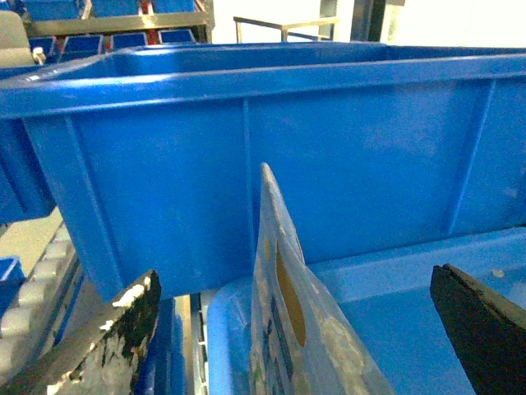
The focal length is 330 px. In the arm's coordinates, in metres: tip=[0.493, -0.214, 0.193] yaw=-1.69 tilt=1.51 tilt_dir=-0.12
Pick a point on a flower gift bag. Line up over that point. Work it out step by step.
Flower gift bag: pixel (290, 337)
Spot straight below the gripper: (299, 284)
Offset right in the image: about -0.002 m
Offset up in the image: about 0.001 m
Image right, in the arm's axes = (cos(yaw), sin(yaw)) = (cos(-1.69), sin(-1.69)) = (-0.119, -0.993)
Image up, in the arm's axes = (-sin(yaw), cos(yaw)) = (0.993, -0.119)
Move = offset right * image right + offset up * image up = -0.002 * (-0.119, -0.993) + 0.001 * (0.993, -0.119) = (0.001, 0.002) m
New position = tip + move = (0.493, -0.214) + (0.001, 0.002) = (0.494, -0.212) m
Distance to move = sqrt(0.001^2 + 0.002^2) = 0.002 m
Lined up already (within 0.02 m)? 0.002 < 0.02, so yes
